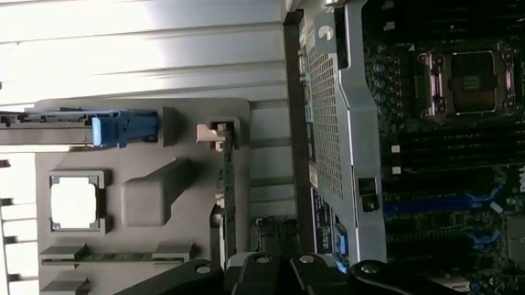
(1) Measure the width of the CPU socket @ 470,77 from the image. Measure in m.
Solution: Around 0.086 metres.
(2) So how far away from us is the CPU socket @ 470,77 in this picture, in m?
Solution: Around 0.350 metres.
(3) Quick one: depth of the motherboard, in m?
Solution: Around 0.349 metres.
